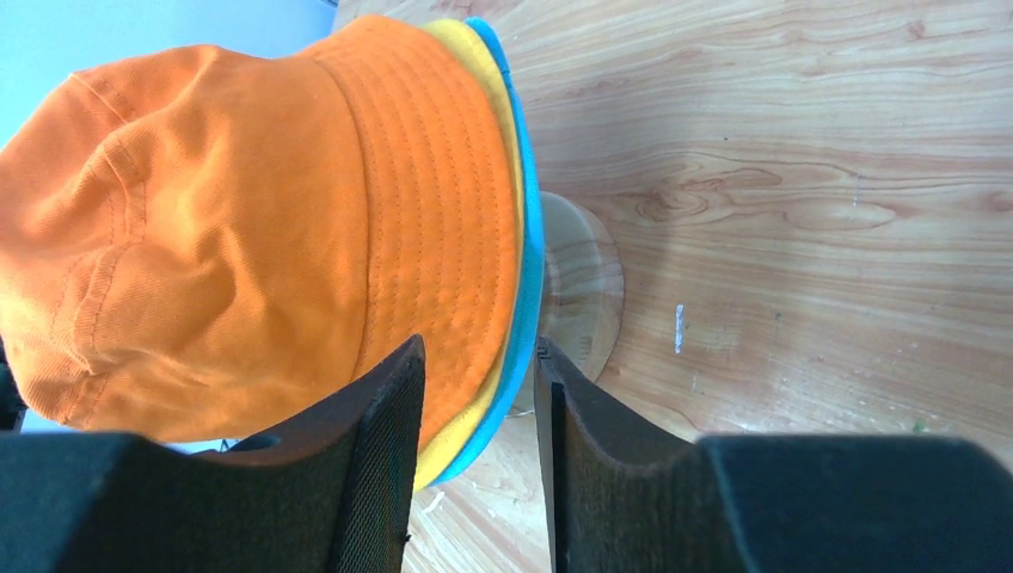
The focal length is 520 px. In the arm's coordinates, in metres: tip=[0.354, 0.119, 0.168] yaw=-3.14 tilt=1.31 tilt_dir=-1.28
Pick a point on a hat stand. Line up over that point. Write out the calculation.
Hat stand: at (582, 293)
Where the gripper would land: (724, 393)
Offset right in the picture ≈ -0.067 m
Offset up in the picture ≈ 0.062 m
Picture right, in the arm's axes = (cos(yaw), sin(yaw)) = (cos(-3.14), sin(-3.14)) = (-1.000, -0.002)
Picture up, in the arm's axes = (-sin(yaw), cos(yaw)) = (0.002, -1.000)
Move = offset right · picture right + offset up · picture up = -0.067 · (-1.000, -0.002) + 0.062 · (0.002, -1.000) = (0.067, -0.062) m
New position = tip + move = (0.354, 0.119) + (0.067, -0.062) = (0.421, 0.057) m
Distance to move = √(0.067² + (-0.062)²) = 0.091 m
Lined up to begin with (within 0.02 m)? 0.091 ≥ 0.02, so no
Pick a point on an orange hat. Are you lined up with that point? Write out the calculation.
Orange hat: at (258, 214)
Where the gripper would land: (724, 393)
Offset right in the picture ≈ -0.048 m
Offset up in the picture ≈ 0.043 m
Picture right, in the arm's axes = (cos(yaw), sin(yaw)) = (cos(-3.14), sin(-3.14)) = (-1.000, -0.002)
Picture up, in the arm's axes = (-sin(yaw), cos(yaw)) = (0.002, -1.000)
Move = offset right · picture right + offset up · picture up = -0.048 · (-1.000, -0.002) + 0.043 · (0.002, -1.000) = (0.048, -0.043) m
New position = tip + move = (0.354, 0.119) + (0.048, -0.043) = (0.402, 0.076) m
Distance to move = √(0.048² + (-0.043)²) = 0.064 m
Lined up (within 0.02 m)? 0.064 ≥ 0.02, so no
